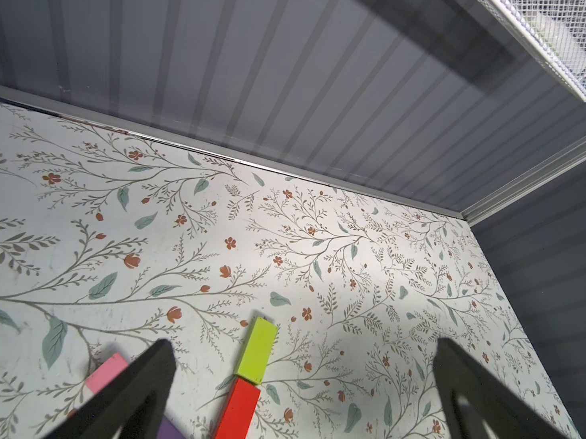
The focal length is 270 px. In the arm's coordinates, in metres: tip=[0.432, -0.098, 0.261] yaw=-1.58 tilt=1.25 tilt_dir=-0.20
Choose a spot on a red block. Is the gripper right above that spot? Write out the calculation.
Red block: at (239, 394)
Going straight down, the gripper lands at: (175, 415)
Error right in the picture ≈ 0.055 m
Error up in the picture ≈ 0.018 m
Picture right, in the arm's axes = (cos(yaw), sin(yaw)) = (cos(-1.58), sin(-1.58)) = (-0.009, -1.000)
Picture up, in the arm's axes = (-sin(yaw), cos(yaw)) = (1.000, -0.009)
Move = error right × picture right + error up × picture up = 0.055 × (-0.009, -1.000) + 0.018 × (1.000, -0.009) = (0.018, -0.055) m
Target = tip + move = (0.432, -0.098) + (0.018, -0.055) = (0.450, -0.153) m
Length of the move = √(0.018² + (-0.055)²) = 0.058 m
Lined up (within 0.02 m)? 0.058 ≥ 0.02, so no
